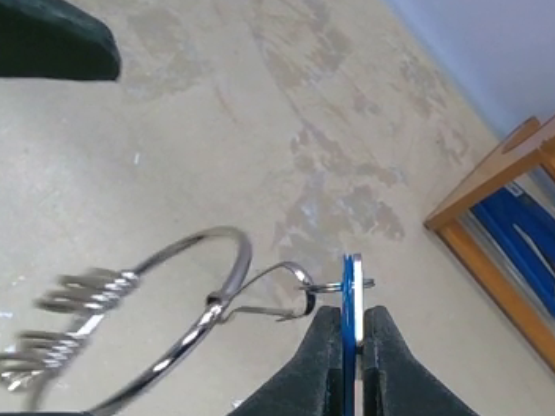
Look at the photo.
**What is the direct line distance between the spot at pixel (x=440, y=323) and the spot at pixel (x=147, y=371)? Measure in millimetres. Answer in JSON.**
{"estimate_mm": 244}

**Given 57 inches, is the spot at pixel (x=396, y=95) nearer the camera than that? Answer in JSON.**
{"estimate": true}

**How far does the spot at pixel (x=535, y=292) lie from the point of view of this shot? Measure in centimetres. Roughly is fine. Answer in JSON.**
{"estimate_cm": 55}

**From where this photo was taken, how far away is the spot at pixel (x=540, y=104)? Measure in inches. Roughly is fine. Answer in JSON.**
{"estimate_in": 24}

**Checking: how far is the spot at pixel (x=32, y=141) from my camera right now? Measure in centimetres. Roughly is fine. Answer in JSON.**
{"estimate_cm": 45}

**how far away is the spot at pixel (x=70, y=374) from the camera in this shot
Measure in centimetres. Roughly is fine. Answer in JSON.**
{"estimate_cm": 39}

